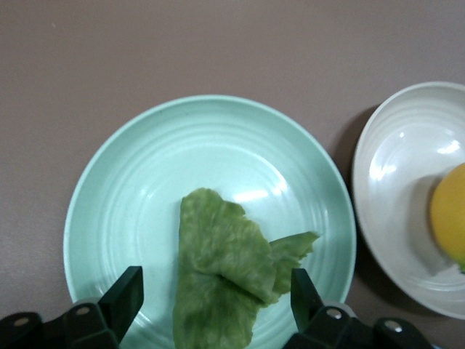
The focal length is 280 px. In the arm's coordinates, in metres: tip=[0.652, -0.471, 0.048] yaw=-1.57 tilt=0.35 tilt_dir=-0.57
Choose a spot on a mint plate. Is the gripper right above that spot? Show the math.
Mint plate: at (110, 190)
Spot straight below the gripper: (210, 276)
Offset right in the picture ≈ -0.071 m
Offset up in the picture ≈ 0.060 m
Picture right, in the arm's axes = (cos(yaw), sin(yaw)) = (cos(-1.57), sin(-1.57)) = (0.001, -1.000)
Picture up, in the arm's axes = (-sin(yaw), cos(yaw)) = (1.000, 0.001)
Move = offset right * picture right + offset up * picture up = -0.071 * (0.001, -1.000) + 0.060 * (1.000, 0.001) = (0.060, 0.071) m
Target = tip + move = (0.652, -0.471) + (0.060, 0.071) = (0.712, -0.400) m
Distance to move = sqrt(0.060^2 + 0.071^2) = 0.093 m
Lined up (within 0.02 m)? 0.093 >= 0.02, so no
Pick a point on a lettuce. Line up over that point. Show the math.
Lettuce: at (226, 270)
Spot straight below the gripper: (210, 276)
Offset right in the picture ≈ 0.010 m
Offset up in the picture ≈ 0.004 m
Picture right, in the arm's axes = (cos(yaw), sin(yaw)) = (cos(-1.57), sin(-1.57)) = (0.001, -1.000)
Picture up, in the arm's axes = (-sin(yaw), cos(yaw)) = (1.000, 0.001)
Move = offset right * picture right + offset up * picture up = 0.010 * (0.001, -1.000) + 0.004 * (1.000, 0.001) = (0.004, -0.010) m
Target = tip + move = (0.652, -0.471) + (0.004, -0.010) = (0.656, -0.481) m
Distance to move = sqrt(0.004^2 + (-0.010)^2) = 0.011 m
Lined up already (within 0.02 m)? 0.011 < 0.02, so yes
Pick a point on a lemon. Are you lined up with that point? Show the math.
Lemon: at (452, 216)
Spot straight below the gripper: (210, 276)
Offset right in the picture ≈ 0.178 m
Offset up in the picture ≈ 0.039 m
Picture right, in the arm's axes = (cos(yaw), sin(yaw)) = (cos(-1.57), sin(-1.57)) = (0.001, -1.000)
Picture up, in the arm's axes = (-sin(yaw), cos(yaw)) = (1.000, 0.001)
Move = offset right * picture right + offset up * picture up = 0.178 * (0.001, -1.000) + 0.039 * (1.000, 0.001) = (0.039, -0.178) m
Target = tip + move = (0.652, -0.471) + (0.039, -0.178) = (0.691, -0.649) m
Distance to move = sqrt(0.039^2 + (-0.178)^2) = 0.182 m
Lined up (within 0.02 m)? 0.182 >= 0.02, so no
